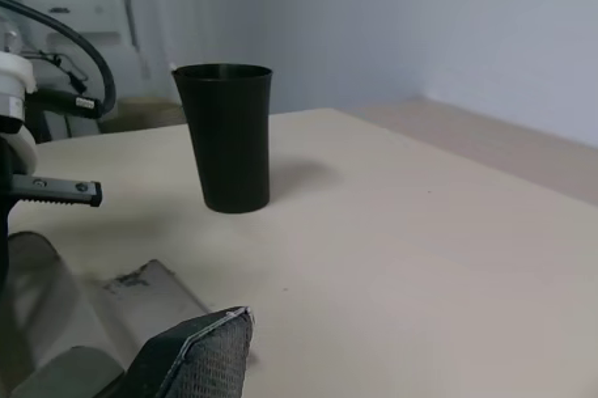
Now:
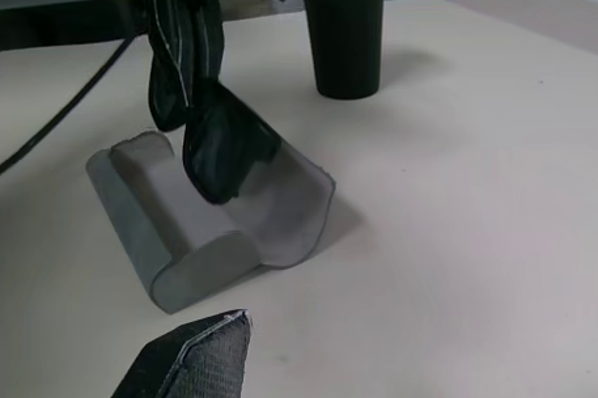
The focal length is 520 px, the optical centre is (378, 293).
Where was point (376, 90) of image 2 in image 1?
[266, 203]
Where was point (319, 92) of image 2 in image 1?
[208, 207]
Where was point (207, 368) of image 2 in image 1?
on the gripper
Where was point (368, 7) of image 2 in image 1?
[253, 126]
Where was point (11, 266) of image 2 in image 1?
out of view
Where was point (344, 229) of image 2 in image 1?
hidden
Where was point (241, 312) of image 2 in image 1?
on the gripper
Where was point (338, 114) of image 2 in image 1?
[227, 228]
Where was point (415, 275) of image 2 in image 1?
out of view
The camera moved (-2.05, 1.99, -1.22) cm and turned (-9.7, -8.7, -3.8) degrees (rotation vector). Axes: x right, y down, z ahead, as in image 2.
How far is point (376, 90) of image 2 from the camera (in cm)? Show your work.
In image 1: (266, 203)
Lens distortion: small
Without the rotation = (266, 203) rotated by (9.7, 8.7, 3.8) degrees = (353, 107)
Shift in x = 353 - 376 = -23 px
Pixels from centre = 353 - 378 = -25 px
Depth = (focal length × move right - pixels from centre × move ahead) / shift = (520 × (-2.05) - (-25) × (-1.22)) / (-23) = (-1066 - 30.5) / (-23) = -1096.5 / (-23) = 47.7 cm
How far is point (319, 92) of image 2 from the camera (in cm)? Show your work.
In image 1: (208, 207)
Lens distortion: small
Without the rotation = (208, 207) rotated by (9.7, 8.7, 3.8) degrees = (295, 109)
Shift in x = 295 - 319 = -24 px
Pixels from centre = 295 - 378 = -83 px
Depth = (focal length × move right - pixels from centre × move ahead) / shift = (520 × (-2.05) - (-83) × (-1.22)) / (-24) = (-1066 - 101.26) / (-24) = -1167.26 / (-24) = 48.6 cm
